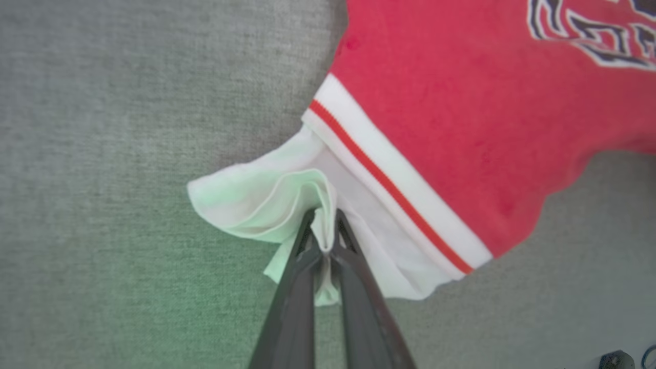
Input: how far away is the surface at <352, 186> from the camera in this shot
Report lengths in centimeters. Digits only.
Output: 9.0
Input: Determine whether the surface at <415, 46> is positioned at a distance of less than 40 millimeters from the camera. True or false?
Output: False.
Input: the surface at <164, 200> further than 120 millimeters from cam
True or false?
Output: False.
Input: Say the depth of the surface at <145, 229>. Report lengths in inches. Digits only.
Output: 3.6
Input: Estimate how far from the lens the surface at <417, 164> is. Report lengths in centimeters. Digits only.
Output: 9.5
